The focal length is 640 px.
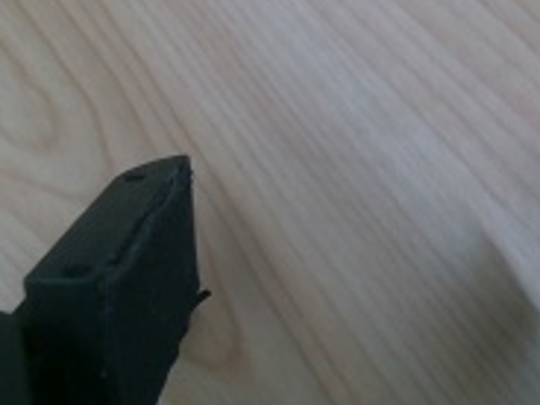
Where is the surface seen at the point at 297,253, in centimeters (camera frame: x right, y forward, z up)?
(0.5, 11.6, -0.9)

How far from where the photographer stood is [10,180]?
0.117 m

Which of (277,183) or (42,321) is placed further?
(277,183)

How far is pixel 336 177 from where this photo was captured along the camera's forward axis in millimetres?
120

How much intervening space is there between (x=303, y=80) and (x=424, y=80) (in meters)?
0.025

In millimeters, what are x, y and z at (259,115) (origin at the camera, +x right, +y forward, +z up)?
(-2, 122, 17)

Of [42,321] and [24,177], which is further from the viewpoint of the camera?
[24,177]

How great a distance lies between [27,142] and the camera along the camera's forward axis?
0.392 ft

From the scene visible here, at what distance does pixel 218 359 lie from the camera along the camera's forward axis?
0.111m

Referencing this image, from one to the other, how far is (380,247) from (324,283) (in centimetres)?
1.2

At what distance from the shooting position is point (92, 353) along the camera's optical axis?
6.5 cm

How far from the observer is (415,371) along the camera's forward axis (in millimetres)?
111

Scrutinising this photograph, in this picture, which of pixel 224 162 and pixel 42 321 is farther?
pixel 224 162

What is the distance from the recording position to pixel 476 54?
0.128 meters

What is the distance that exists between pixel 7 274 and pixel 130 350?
0.053 m

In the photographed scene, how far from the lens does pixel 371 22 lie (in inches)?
5.07

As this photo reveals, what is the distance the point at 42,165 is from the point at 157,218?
0.050m

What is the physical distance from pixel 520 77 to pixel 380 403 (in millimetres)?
71

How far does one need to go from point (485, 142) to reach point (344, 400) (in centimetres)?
5.6

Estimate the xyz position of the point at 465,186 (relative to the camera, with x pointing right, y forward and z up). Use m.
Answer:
(0.038, 0.120, 0.003)

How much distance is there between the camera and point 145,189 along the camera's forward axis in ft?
0.271
